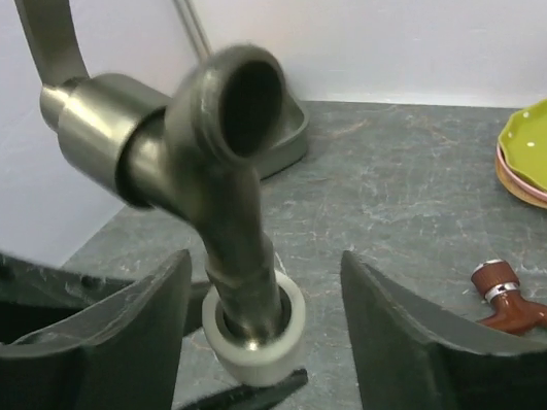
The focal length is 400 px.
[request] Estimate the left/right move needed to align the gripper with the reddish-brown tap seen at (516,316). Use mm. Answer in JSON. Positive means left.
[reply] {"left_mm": -220}
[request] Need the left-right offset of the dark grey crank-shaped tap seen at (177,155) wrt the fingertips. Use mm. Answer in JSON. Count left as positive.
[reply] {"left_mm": 17}
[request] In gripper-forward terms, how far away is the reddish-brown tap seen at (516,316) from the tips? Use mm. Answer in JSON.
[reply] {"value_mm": 72}
